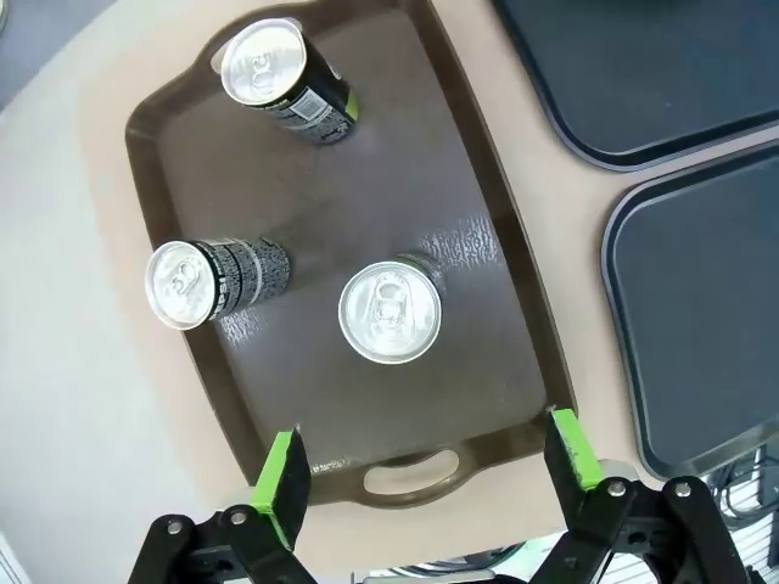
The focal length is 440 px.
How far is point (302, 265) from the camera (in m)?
0.345
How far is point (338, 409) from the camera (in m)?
0.361
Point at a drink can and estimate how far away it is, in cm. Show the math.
Location: (391, 301)
Edge pixels: (388, 363), (392, 258)
Apparent size = sqrt((392 - 388)**2 + (363 - 258)**2) = 105 px
Real size ~ 5.3 cm
Depth = focal length * real size / apparent size = 440 * 5.3 / 105 = 22.2 cm
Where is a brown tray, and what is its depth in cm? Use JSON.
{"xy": [415, 181], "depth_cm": 32.0}
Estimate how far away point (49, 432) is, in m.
0.456
